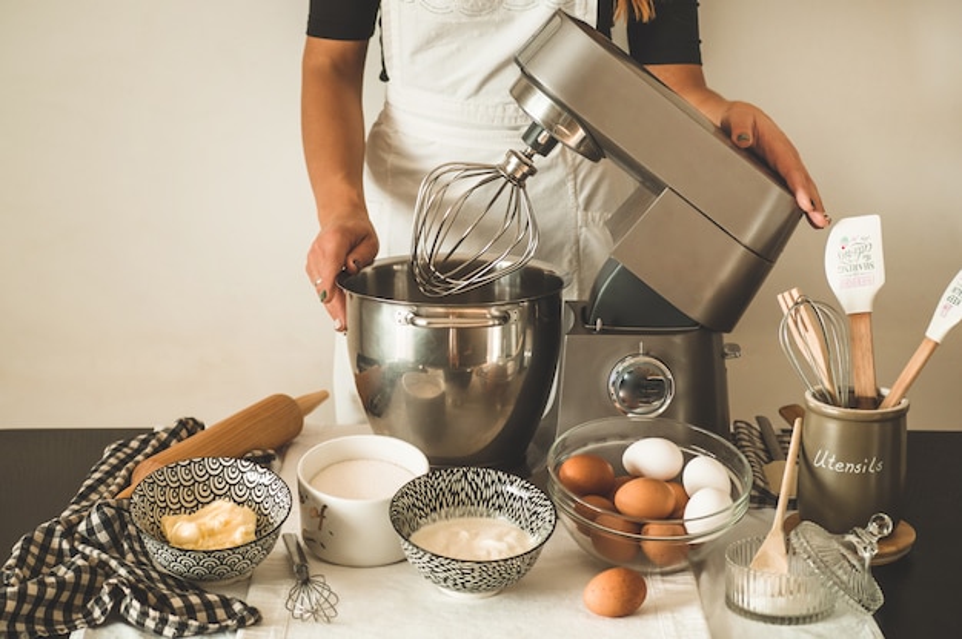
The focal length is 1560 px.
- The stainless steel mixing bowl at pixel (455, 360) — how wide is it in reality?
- 0.22 metres
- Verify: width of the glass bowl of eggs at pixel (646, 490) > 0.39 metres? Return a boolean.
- false
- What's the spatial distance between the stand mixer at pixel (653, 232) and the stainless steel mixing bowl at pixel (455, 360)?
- 0.24 metres
